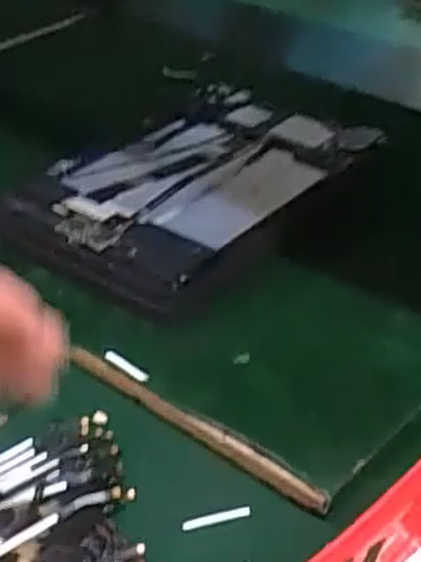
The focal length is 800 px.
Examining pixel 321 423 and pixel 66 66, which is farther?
pixel 66 66

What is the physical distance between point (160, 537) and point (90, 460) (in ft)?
0.173

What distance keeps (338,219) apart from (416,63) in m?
0.407

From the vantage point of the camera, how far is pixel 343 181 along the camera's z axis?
0.556 metres

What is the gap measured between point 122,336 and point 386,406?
0.144 meters

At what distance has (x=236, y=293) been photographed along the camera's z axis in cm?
46.8

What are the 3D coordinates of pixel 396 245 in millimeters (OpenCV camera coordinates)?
(120, -20, 546)

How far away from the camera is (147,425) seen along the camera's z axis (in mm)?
399

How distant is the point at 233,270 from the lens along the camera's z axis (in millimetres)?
474

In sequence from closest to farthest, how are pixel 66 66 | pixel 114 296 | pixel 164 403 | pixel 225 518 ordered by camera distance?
pixel 225 518, pixel 164 403, pixel 114 296, pixel 66 66

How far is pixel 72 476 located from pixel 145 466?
0.037m

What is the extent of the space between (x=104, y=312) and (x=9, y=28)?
49.1 cm

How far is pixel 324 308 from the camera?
1.531 feet

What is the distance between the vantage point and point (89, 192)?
0.520 m

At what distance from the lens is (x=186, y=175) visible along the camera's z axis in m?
0.543

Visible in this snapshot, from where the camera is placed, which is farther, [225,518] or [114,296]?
[114,296]

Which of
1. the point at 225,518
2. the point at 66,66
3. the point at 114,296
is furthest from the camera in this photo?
the point at 66,66

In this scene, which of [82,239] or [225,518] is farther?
[82,239]

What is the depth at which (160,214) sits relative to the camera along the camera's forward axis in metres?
0.499

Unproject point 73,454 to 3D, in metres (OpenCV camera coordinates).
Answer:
(-0.067, 0.085, 0.382)

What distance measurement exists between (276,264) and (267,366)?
8.8 centimetres

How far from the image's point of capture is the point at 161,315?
446mm

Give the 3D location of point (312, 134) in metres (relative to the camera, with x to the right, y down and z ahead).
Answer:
(0.069, -0.098, 0.592)
